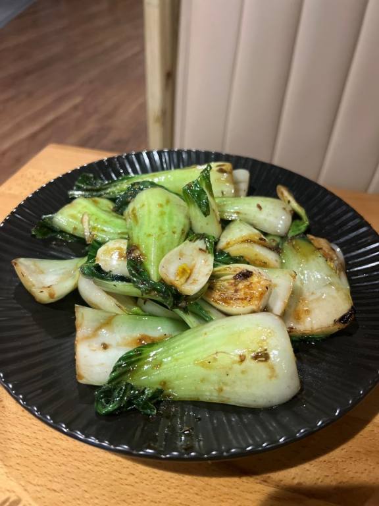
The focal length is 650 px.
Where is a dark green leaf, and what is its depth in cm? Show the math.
Pixel: (126, 398)
Edge pixels: (95, 399), (161, 397)
Size in the image = √((161 - 95)² + (399 - 397)²) = 66 px
Real size ≈ 3.6 cm
Distance = focal length × real size / size in the image = 650 × 3.6 / 66 = 35.5 cm
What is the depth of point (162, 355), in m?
0.36
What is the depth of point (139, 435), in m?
0.34
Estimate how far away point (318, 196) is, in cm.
49.9
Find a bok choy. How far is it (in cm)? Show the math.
Pixel: (206, 368)
Edge pixels: (92, 380), (293, 354)
Size in the image = √((293 - 92)² + (380 - 354)²) = 203 px
Real size ≈ 11.0 cm
Distance = focal length × real size / size in the image = 650 × 11.0 / 203 = 35.2 cm
